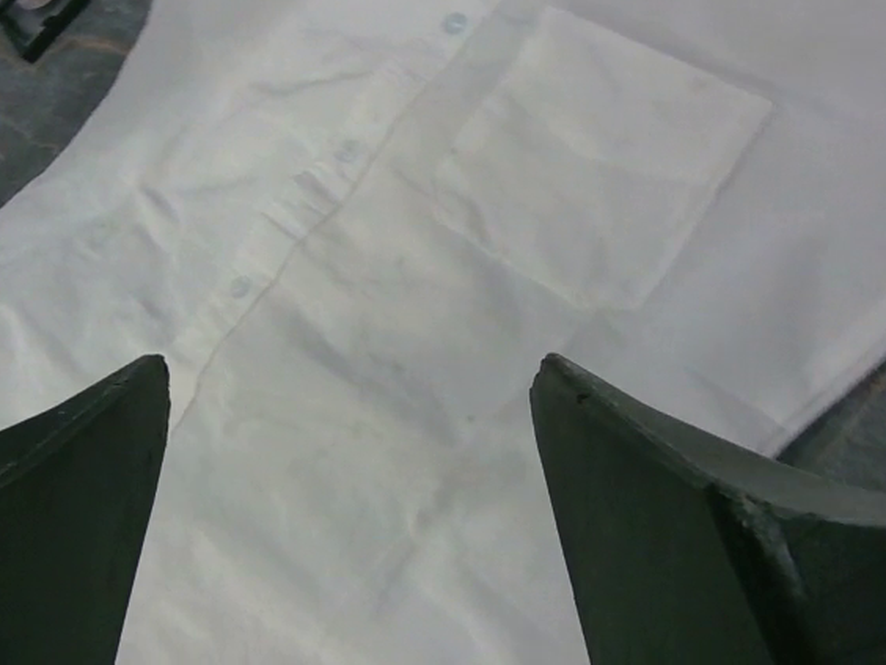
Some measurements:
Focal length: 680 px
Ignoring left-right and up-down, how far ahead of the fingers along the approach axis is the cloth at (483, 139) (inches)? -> 6.8 inches
